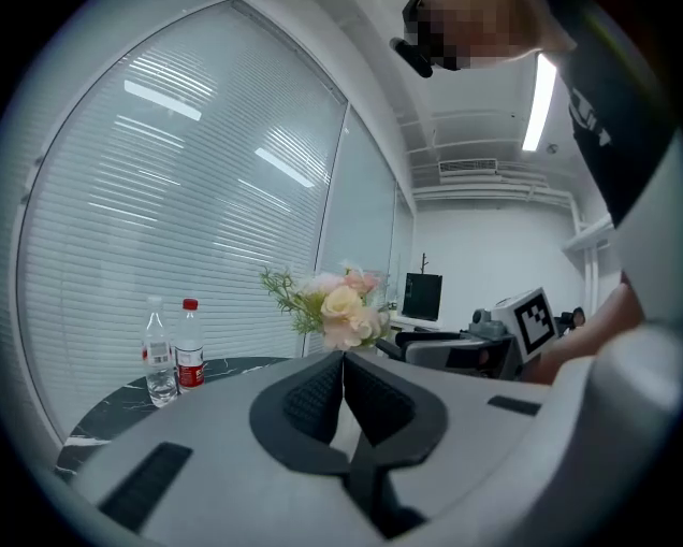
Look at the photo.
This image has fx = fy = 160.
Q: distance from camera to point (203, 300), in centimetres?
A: 44 centimetres
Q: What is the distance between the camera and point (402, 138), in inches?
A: 81 inches
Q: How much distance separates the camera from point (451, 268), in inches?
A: 97 inches
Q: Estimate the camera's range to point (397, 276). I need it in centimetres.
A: 207 centimetres
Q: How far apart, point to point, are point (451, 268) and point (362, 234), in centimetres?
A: 213 centimetres
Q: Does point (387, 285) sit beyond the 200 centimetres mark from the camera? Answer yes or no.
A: No
